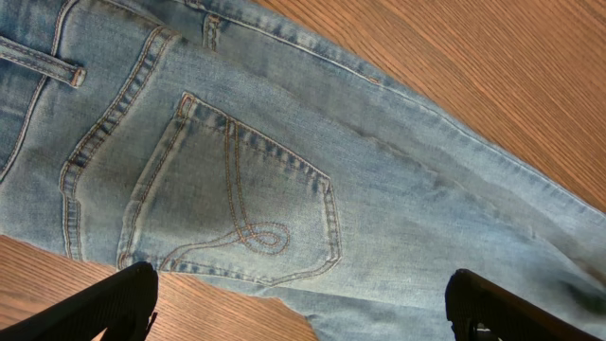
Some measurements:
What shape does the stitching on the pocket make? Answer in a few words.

A curved line with a loop

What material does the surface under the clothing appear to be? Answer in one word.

Wood

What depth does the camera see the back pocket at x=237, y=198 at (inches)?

The camera is separated from the back pocket at x=237, y=198 by 10.4 inches.

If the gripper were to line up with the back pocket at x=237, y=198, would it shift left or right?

To bring the tool in line with the back pocket at x=237, y=198, nudge it left.

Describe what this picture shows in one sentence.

A pair of blue jeans lies spread out on a brown wood-grain surface, with two dark gripper fingers reaching in from the bottom edge.

